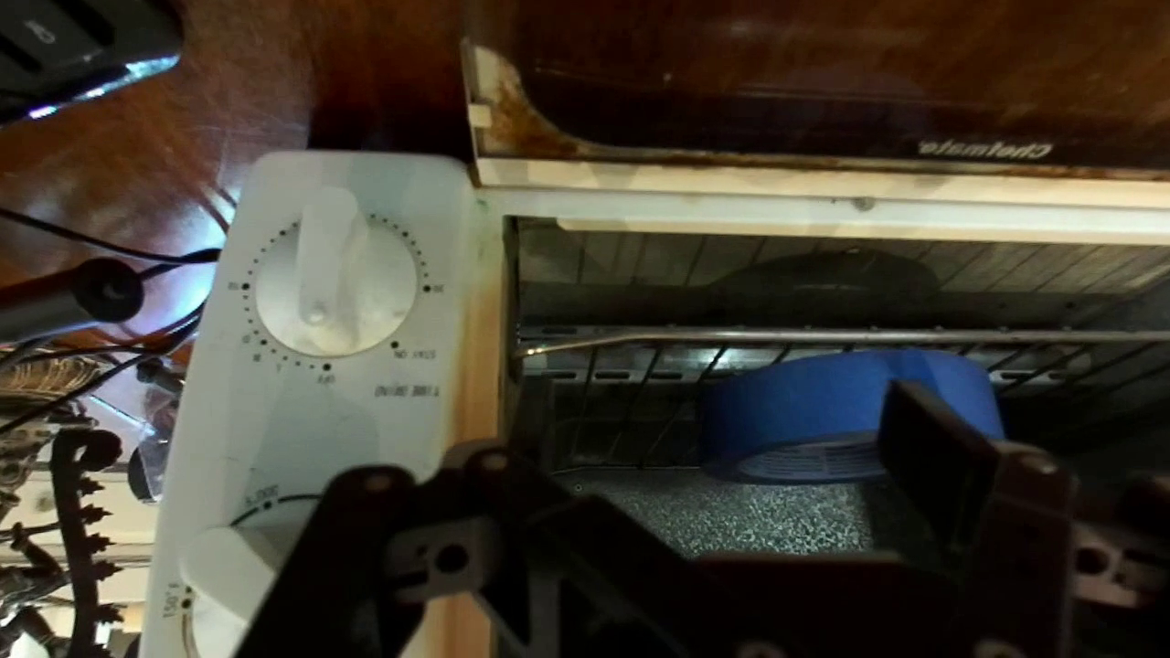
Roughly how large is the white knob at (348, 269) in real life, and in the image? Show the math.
Physical size ≈ 4.0 cm
Opposite edges: (285, 345), (385, 226)
Size in pixels = √((385 − 285)² + (345 − 226)²) = 155 px
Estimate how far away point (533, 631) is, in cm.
10.2
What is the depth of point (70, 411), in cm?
38.3
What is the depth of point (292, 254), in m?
0.172
